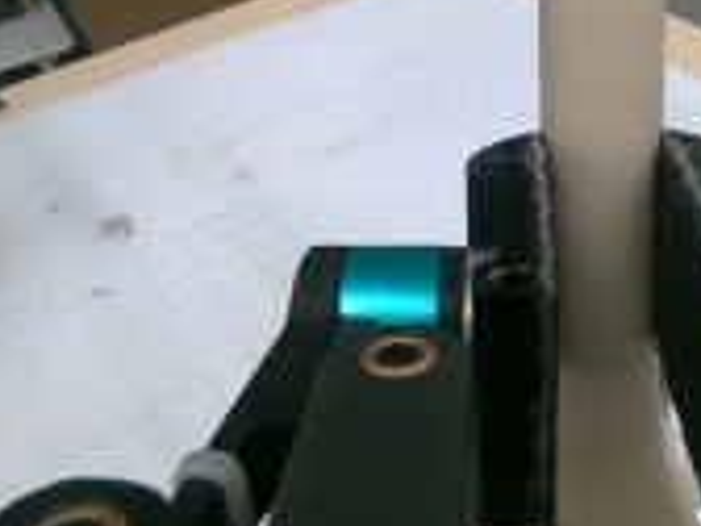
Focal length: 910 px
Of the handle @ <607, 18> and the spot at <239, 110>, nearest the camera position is the handle @ <607, 18>.
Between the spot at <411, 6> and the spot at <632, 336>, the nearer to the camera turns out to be the spot at <632, 336>.
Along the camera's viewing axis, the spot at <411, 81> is 0.596 m out.
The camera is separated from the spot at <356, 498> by 0.057 m.
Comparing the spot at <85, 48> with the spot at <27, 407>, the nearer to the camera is the spot at <27, 407>.
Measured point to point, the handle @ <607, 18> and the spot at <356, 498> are 0.059 m apart.
